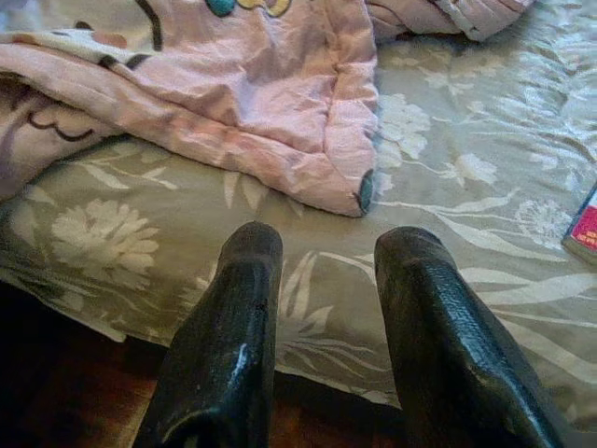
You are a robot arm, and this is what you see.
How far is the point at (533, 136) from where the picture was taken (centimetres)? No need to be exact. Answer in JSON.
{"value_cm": 40}
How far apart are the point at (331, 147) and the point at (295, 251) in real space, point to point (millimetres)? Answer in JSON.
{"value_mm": 96}
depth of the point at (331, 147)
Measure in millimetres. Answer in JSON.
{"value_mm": 329}
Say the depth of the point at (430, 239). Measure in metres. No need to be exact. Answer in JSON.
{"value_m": 0.09}
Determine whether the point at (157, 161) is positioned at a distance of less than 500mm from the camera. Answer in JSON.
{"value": true}
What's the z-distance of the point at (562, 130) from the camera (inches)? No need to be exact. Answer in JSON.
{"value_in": 16}
